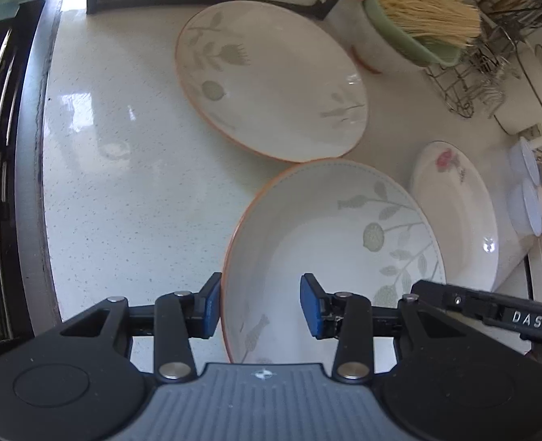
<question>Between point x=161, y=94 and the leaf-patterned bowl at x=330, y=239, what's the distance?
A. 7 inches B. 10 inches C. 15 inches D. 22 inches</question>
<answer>A</answer>
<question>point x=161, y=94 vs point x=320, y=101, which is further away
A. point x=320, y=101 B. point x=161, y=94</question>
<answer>A</answer>
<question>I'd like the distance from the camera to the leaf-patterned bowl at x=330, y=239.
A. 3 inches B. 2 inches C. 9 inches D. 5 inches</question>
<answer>C</answer>
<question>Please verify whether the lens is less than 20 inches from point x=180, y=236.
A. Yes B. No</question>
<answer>A</answer>
